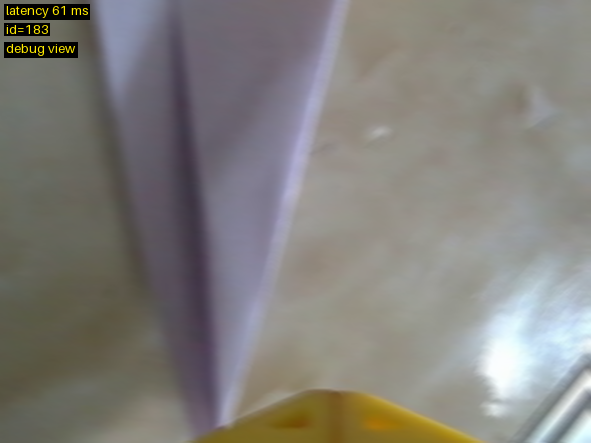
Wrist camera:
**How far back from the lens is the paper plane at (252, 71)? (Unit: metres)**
0.111m

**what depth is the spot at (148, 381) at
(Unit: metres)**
0.110m

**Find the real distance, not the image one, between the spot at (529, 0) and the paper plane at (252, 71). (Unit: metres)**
0.091m

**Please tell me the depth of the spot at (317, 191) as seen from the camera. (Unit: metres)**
0.125m

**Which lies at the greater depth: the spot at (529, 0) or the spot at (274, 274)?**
the spot at (529, 0)

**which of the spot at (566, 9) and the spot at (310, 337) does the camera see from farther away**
the spot at (566, 9)

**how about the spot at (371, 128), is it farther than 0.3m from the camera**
nope

